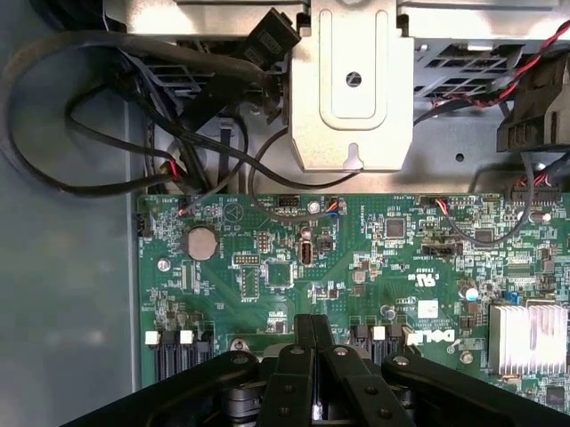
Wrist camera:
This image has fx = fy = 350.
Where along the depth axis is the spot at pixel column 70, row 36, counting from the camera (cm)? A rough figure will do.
11 cm.
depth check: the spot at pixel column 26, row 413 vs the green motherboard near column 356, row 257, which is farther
The green motherboard near column 356, row 257.
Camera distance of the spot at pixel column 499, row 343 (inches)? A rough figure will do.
9 in.
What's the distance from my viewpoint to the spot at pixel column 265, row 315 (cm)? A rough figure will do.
23 cm.
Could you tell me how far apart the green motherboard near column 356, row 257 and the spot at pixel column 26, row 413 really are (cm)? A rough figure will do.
18 cm.
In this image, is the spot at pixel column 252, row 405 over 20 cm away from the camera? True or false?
False.
